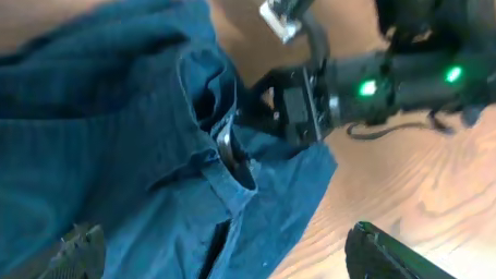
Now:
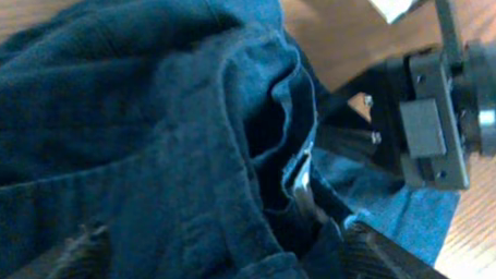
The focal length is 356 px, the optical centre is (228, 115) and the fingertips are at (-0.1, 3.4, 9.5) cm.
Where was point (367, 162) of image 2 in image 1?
[268, 133]
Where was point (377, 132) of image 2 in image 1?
[277, 113]
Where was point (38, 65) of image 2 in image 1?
[55, 58]
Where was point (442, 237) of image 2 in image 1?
[322, 190]
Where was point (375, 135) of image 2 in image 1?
[276, 115]
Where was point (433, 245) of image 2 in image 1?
[316, 195]
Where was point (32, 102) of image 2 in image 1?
[51, 80]
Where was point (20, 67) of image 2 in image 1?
[42, 59]
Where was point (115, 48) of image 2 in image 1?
[105, 50]
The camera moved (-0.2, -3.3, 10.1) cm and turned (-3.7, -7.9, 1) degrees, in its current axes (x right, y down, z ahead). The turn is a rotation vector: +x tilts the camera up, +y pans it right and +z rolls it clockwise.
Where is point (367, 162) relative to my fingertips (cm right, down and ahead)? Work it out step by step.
In image 1: (268, 133)
Lens distortion: small
With the camera's turn undone = (268, 133) rotated by (3.7, 7.9, -1) degrees = (319, 109)
Parallax in y = 109 - 162 = -53 px
Pixels from centre = 109 - 115 = -6 px
Depth = (focal length · move down - pixels from centre · move ahead) / parallax = (356 · (-3.3) - (-6) · 10.1) / (-53) = (-1174.8 - (-60.6)) / (-53) = -1114.2 / (-53) = 21.0 cm
Right of the camera = (x - centre x) · depth / focal length = (367 - 228) · 21.0 / 356 = 8.2 cm
Down from the camera = (y - centre y) · depth / focal length = (162 - 115) · 21.0 / 356 = 2.8 cm
Offset = (right, down, depth) - fingertips = (8.2, 2.8, 21.0) - (-0.1, 3.4, 9.5) = (8.3, -0.6, 11.5) cm
Would the fingertips close on that exact spot? no
